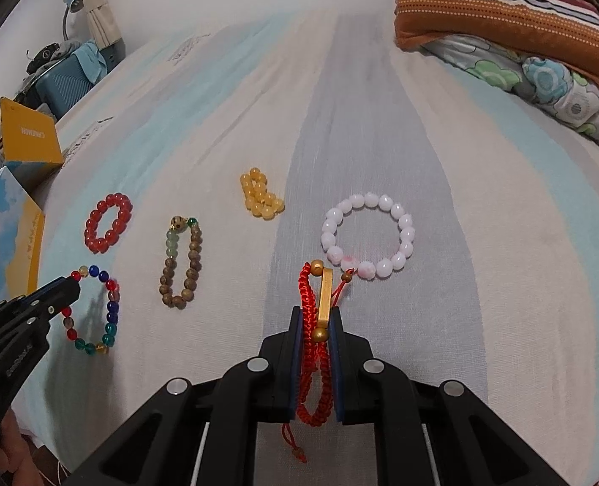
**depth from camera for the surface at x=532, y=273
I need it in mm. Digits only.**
151

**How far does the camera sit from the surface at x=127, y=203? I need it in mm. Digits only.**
227

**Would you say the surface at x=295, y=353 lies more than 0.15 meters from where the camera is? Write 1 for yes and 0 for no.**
0

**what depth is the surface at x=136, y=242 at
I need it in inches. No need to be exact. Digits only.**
8

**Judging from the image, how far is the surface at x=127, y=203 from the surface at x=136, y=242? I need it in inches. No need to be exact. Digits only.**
2

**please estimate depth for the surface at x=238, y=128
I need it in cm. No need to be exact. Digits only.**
29

